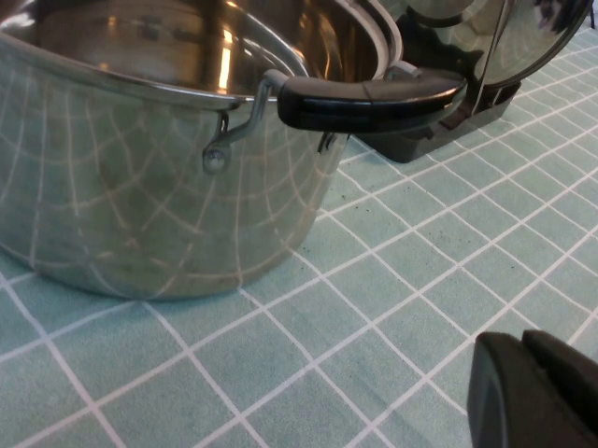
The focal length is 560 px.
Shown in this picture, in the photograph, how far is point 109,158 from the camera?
0.23 meters

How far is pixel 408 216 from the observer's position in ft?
1.45

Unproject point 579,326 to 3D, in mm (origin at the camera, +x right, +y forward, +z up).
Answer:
(197, 394, -66)

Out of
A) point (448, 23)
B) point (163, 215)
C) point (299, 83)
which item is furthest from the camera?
point (448, 23)

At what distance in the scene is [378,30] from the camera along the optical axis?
1.128 ft

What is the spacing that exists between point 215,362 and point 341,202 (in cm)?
18.9

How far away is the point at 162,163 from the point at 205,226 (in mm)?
46

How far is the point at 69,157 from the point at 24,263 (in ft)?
0.31

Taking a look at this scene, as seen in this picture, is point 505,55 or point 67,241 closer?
point 67,241

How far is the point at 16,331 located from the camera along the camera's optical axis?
26.9 cm

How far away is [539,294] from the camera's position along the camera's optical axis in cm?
41.0

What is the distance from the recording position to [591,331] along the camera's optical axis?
39.4cm

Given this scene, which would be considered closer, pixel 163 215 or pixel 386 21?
pixel 163 215

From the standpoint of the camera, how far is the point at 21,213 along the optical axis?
0.871ft

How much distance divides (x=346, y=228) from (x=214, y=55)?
6.24 inches

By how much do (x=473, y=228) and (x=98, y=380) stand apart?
310mm

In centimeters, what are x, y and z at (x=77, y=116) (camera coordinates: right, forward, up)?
(-8.5, 22.0, 4.5)

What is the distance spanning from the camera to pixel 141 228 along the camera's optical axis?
0.865 ft

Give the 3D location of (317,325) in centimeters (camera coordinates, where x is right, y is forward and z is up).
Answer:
(1.3, 33.0, -5.5)

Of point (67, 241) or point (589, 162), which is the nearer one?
point (67, 241)

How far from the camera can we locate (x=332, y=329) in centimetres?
32.9

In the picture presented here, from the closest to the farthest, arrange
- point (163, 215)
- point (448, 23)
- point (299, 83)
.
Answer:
1. point (299, 83)
2. point (163, 215)
3. point (448, 23)

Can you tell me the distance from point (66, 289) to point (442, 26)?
38.9cm
